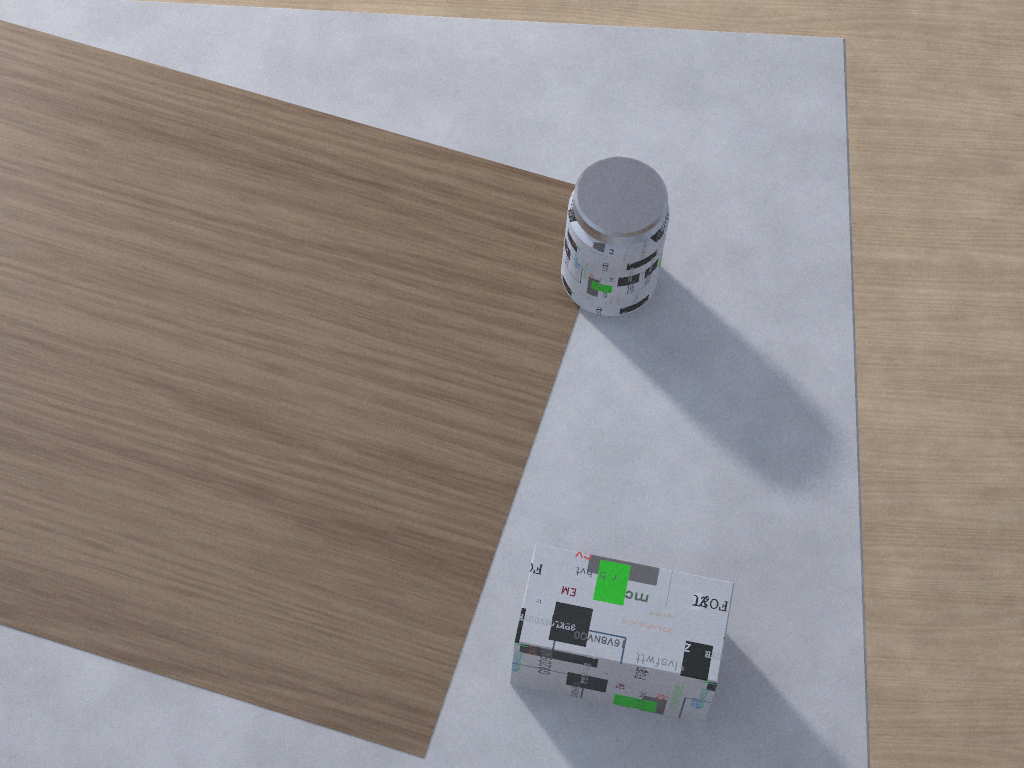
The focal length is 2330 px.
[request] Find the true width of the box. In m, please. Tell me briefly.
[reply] The box is roughly 0.12m across.
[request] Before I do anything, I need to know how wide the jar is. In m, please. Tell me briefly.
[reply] The jar has a width of 0.06m.
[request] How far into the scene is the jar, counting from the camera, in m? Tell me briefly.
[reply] The range from the camera to the jar is 1.47m.
